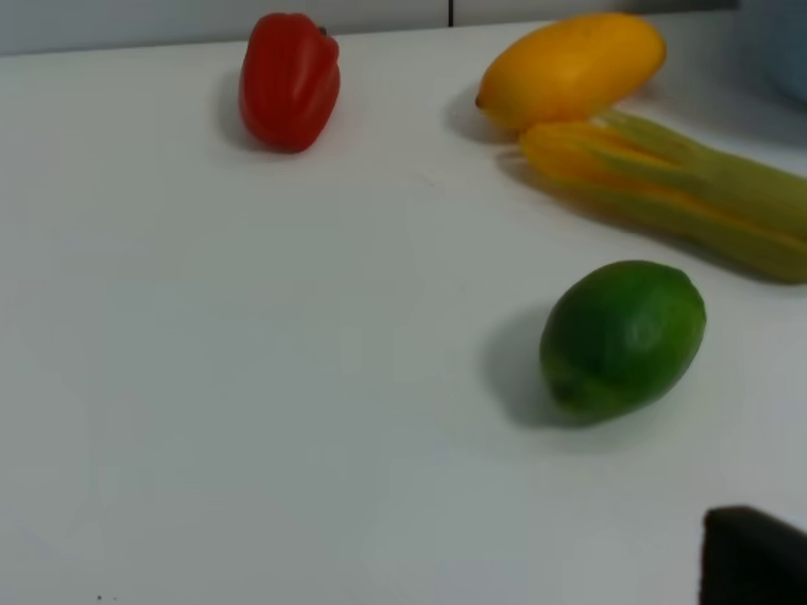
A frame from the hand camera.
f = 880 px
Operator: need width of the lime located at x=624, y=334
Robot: 7.7 cm
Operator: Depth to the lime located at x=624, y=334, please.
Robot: 38.8 cm
